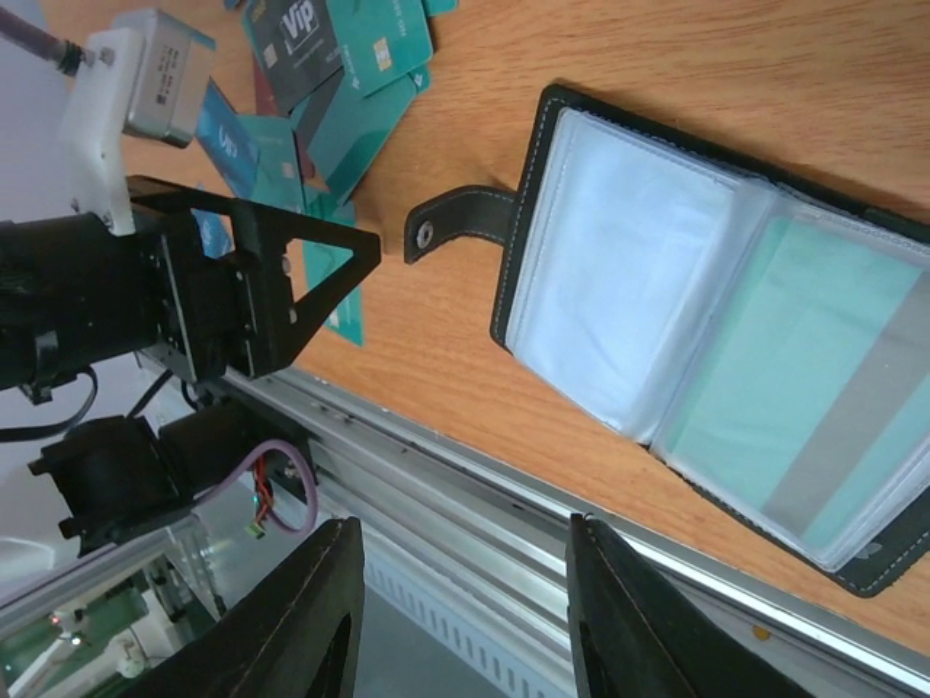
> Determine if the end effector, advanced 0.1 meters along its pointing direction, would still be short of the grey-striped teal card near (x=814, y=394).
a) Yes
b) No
b) No
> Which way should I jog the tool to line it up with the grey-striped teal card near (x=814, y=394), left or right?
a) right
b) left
a) right
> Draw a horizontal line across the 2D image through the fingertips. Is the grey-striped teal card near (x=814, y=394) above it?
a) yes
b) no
a) yes
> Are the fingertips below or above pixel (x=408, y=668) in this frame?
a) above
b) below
a) above
